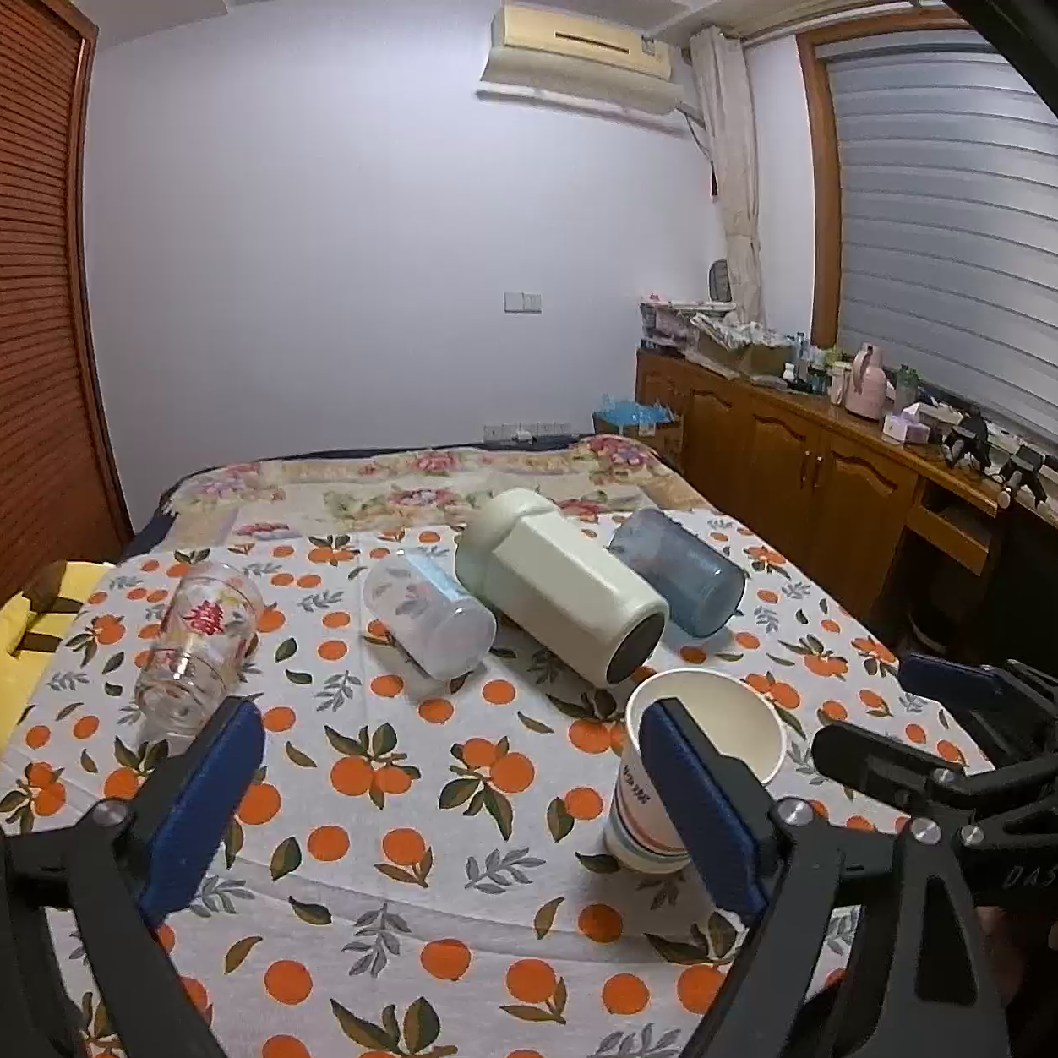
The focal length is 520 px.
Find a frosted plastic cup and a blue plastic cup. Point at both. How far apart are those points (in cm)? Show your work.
Frosted plastic cup: pixel (428, 608), depth ≈ 31.4 cm
Blue plastic cup: pixel (682, 570), depth ≈ 35.3 cm
Difference in the image plane ≈ 18.2 cm
Depth difference = 35.3 - 31.4 = 3.9 cm
Distance = sqrt(difference in the image plane^2 + depth difference^2) = sqrt(18.2^2 + 3.9^2) = 18.6 cm
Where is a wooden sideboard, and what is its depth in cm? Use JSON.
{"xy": [813, 473], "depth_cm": 134.1}
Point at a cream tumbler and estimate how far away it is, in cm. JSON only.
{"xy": [559, 587], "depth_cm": 30.9}
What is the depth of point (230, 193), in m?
1.579
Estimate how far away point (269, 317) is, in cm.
189.5
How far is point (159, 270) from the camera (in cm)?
166.6
